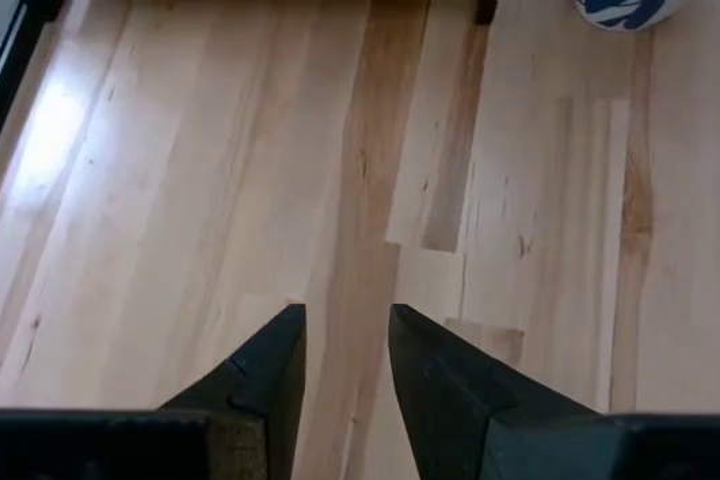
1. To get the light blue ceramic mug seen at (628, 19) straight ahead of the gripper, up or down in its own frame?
up
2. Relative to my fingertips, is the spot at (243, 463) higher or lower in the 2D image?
lower
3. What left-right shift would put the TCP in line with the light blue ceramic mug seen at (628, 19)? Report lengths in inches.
7in right
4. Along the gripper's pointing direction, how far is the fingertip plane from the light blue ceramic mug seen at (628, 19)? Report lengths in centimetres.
about 21cm
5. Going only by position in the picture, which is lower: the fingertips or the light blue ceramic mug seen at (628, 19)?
the fingertips
